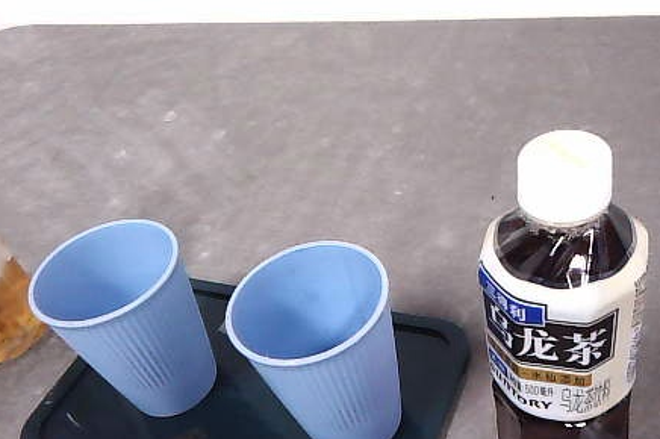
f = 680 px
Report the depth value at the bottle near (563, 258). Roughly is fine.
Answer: Looks like 23 centimetres.
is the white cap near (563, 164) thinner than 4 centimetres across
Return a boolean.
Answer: True
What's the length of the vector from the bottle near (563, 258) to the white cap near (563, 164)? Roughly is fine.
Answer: The distance is about 3 centimetres.
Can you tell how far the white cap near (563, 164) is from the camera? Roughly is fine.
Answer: Approximately 22 centimetres.
